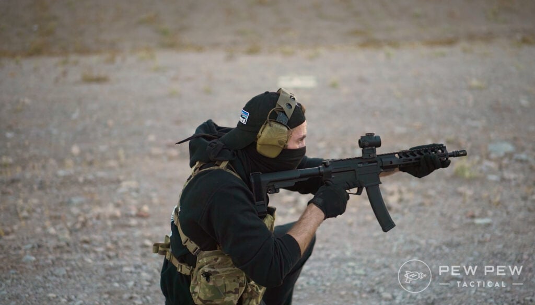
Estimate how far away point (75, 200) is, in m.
5.930
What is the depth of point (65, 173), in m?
6.742
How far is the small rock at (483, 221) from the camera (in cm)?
533.6
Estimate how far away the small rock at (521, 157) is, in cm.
713.7
